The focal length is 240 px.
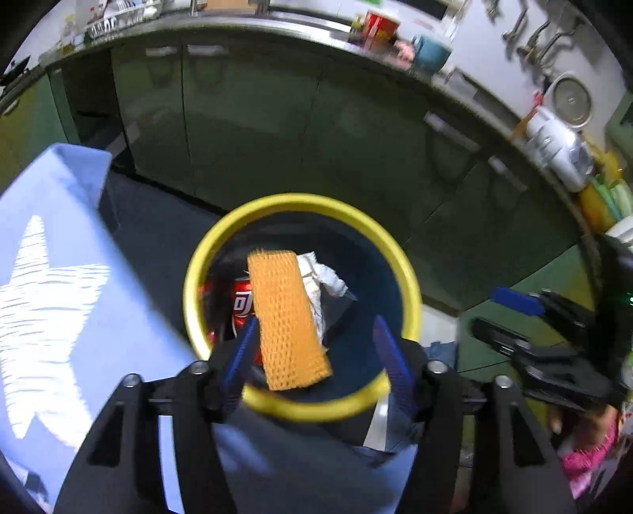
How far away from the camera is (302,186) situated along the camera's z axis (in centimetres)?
73.9

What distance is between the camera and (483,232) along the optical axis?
0.617 meters

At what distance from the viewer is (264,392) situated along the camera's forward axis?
18.5cm

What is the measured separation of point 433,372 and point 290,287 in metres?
0.187

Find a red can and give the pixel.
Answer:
[239, 302]

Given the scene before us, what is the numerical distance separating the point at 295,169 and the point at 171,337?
640 millimetres

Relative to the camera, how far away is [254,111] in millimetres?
554

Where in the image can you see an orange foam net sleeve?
[286, 316]

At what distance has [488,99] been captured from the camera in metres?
0.669

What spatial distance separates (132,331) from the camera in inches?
5.16

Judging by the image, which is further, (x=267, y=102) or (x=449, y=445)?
(x=267, y=102)

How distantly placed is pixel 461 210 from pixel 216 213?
963 millimetres

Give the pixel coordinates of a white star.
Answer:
[51,284]

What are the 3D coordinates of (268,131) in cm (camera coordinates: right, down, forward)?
(-12.7, -36.3, 60.1)

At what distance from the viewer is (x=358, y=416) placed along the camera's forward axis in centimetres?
77.6

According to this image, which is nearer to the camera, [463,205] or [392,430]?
[463,205]

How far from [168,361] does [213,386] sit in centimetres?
9.1

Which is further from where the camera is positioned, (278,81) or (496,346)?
(278,81)

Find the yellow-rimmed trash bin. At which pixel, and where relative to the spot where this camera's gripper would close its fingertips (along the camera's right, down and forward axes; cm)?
(300, 199), offset (-1.6, -10.8, 15.0)

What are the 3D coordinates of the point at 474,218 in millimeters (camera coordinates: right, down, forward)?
(469, -126, 596)

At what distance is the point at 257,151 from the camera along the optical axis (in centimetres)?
67.4
